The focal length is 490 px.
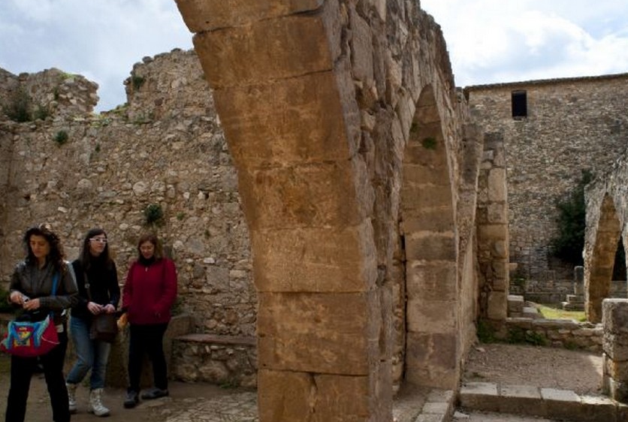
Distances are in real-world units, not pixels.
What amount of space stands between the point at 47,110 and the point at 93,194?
213 cm

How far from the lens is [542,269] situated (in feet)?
65.3

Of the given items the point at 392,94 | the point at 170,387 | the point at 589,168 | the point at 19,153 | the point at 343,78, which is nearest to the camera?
the point at 343,78

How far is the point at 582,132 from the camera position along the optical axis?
824 inches

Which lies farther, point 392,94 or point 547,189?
point 547,189

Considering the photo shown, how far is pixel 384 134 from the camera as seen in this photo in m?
2.69

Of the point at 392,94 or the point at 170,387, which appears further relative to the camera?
the point at 170,387

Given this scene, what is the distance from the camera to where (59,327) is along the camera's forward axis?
147 inches

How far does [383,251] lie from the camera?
263 centimetres

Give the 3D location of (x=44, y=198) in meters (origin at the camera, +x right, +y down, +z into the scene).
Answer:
(-4.10, -0.18, 7.65)

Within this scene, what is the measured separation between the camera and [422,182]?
204 inches

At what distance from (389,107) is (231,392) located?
3732mm

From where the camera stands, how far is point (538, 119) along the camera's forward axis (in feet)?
70.2

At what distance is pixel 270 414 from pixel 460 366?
3698 millimetres

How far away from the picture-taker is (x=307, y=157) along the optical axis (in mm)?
2261

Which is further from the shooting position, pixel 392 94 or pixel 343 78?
pixel 392 94

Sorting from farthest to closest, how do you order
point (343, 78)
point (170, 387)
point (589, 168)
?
point (589, 168) > point (170, 387) > point (343, 78)

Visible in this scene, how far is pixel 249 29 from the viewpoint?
6.93 ft

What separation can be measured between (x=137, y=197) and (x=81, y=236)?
1.15 m

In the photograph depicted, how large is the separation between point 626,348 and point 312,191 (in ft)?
13.8

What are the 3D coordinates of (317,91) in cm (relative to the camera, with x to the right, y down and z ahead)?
(2, -52, 212)

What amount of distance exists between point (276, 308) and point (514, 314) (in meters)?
7.72

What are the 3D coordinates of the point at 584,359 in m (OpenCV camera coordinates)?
(4.11, 2.26, 7.18)
